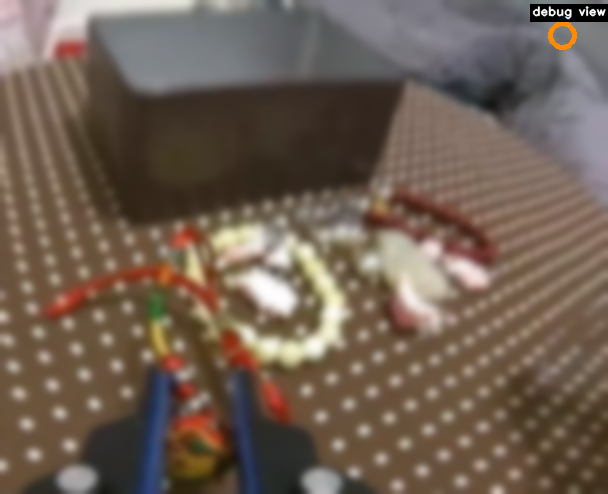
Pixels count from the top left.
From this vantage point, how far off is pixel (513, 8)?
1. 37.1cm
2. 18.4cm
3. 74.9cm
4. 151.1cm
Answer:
4.
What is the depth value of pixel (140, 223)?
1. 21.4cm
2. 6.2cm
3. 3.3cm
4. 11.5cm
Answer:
1.
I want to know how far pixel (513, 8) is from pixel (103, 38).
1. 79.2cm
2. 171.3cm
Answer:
2.
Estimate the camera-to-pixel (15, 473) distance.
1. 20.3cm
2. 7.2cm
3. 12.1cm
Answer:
3.
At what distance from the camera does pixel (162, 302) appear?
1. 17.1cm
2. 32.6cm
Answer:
1.
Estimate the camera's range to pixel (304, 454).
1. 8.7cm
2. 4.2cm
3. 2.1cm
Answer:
1.
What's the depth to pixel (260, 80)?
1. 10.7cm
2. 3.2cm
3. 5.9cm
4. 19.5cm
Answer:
4.
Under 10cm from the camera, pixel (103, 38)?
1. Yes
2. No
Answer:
2.
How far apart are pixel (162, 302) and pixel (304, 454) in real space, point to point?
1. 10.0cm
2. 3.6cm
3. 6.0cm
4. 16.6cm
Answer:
1.
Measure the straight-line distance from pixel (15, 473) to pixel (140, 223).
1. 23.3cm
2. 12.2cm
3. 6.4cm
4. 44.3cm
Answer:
2.
